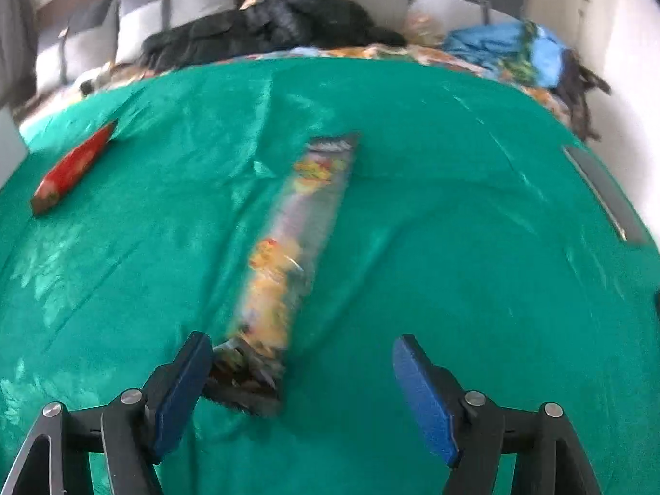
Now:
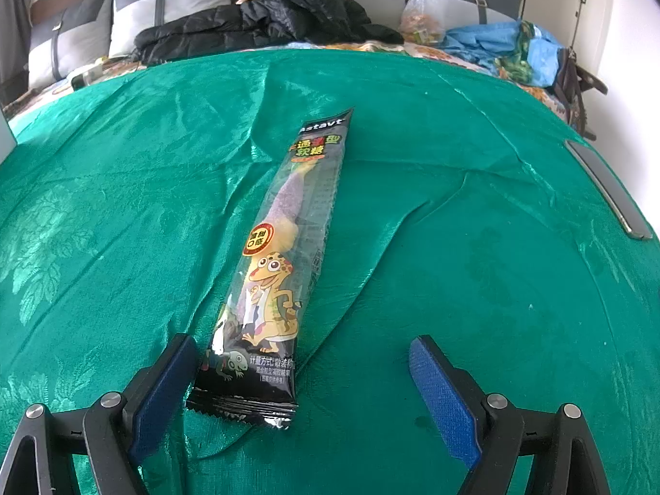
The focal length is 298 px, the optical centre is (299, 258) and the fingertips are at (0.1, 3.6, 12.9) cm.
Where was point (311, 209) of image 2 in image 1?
[311, 226]
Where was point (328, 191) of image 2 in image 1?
[328, 207]
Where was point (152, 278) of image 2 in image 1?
[166, 286]
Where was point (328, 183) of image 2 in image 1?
[328, 201]
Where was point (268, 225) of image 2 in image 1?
[273, 241]
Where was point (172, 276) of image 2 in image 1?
[184, 285]
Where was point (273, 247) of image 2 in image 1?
[277, 261]
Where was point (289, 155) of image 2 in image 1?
[294, 174]
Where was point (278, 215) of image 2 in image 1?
[282, 231]
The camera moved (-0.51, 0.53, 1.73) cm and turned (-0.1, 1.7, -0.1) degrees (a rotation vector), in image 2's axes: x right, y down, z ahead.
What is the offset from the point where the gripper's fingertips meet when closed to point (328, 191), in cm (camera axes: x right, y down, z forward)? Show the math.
Match in image 1: (328, 207)
Lens distortion: small
With the camera's turn undone = (328, 207) rotated by (0.1, -1.7, 0.1) degrees = (319, 207)
Disparity in y = 207 - 191 = 16 px
Pixels from centre = 207 - 258 = -51 px
Depth = (focal length × move down - pixels from centre × move ahead) / disparity = (298 × 0.53 - (-51) × 1.73) / 16 = (157.94 - (-88.23)) / 16 = 246.17 / 16 = 15.4 cm
Right of the camera ≈ 1.6 cm
Down from the camera ≈ -3.6 cm
From the fingertips = (right, down, depth) - fingertips = (1.6, -3.6, 15.4) - (0.1, 3.6, 12.9) = (1.5, -7.2, 2.5) cm
Is that point where the fingertips would close? no
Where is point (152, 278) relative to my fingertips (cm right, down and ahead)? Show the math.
Match in image 1: (166, 286)
Lens distortion: too large to triangulate
Depth ≈ 13.9 cm
Right of the camera ≈ -7.5 cm
Down from the camera ≈ 1.0 cm
From the fingertips = (right, down, depth) - fingertips = (-7.5, 1.0, 13.9) - (0.1, 3.6, 12.9) = (-7.6, -2.6, 1.0) cm
Is that point where the fingertips would close? no
